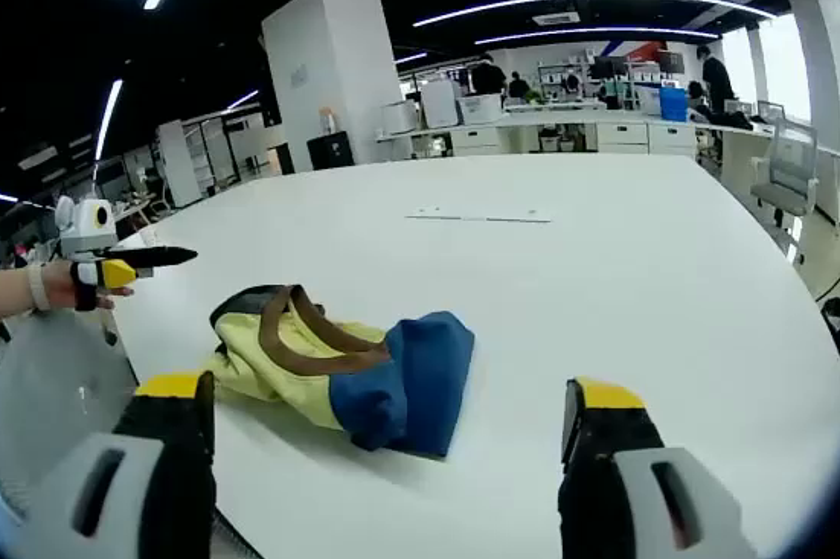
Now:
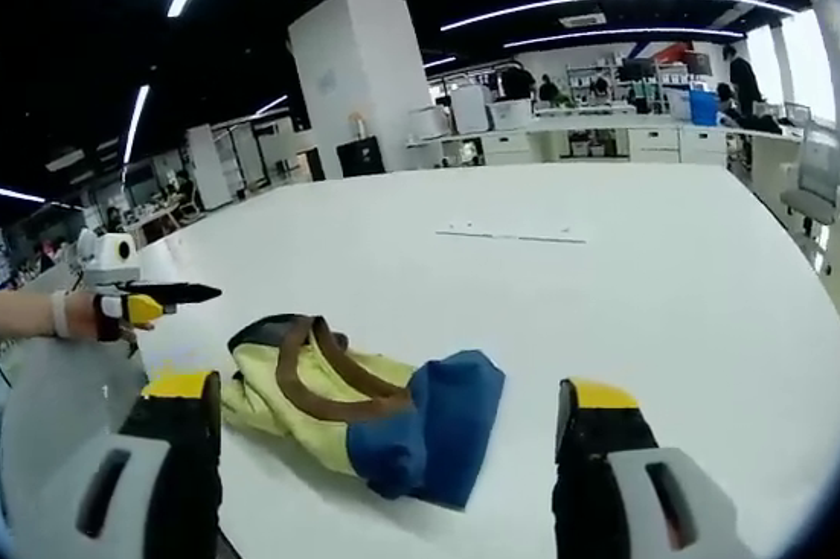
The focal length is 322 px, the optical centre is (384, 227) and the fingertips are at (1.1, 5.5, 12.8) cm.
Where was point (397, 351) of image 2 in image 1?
[371, 319]
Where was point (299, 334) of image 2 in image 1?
[279, 302]
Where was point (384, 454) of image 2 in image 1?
[366, 401]
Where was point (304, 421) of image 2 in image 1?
[287, 378]
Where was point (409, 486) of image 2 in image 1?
[390, 436]
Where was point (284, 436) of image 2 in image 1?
[268, 399]
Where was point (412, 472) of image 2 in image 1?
[394, 417]
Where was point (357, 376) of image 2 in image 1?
[335, 337]
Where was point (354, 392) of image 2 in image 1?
[333, 350]
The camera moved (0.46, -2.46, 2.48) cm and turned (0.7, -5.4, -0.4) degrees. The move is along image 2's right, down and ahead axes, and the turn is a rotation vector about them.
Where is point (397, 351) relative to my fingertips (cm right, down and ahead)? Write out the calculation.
Match in image 1: (371, 319)
Lens distortion: too large to triangulate
Estimated depth ≈ 33.7 cm
Right of the camera ≈ 1.4 cm
Down from the camera ≈ 13.7 cm
From the fingertips = (right, down, depth) - fingertips = (1.4, 13.7, 33.7) - (1.1, 5.5, 12.8) = (0.3, 8.2, 20.9) cm
If I closed now, would that point be between the fingertips? no
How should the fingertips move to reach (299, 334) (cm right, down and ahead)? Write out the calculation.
Match in image 1: (279, 302)
Lens distortion: too large to triangulate
Estimated depth ≈ 29.4 cm
Right of the camera ≈ -8.3 cm
Down from the camera ≈ 10.4 cm
From the fingertips = (right, down, depth) - fingertips = (-8.3, 10.4, 29.4) - (1.1, 5.5, 12.8) = (-9.4, 4.9, 16.6) cm
If I closed now, would that point be between the fingertips? no
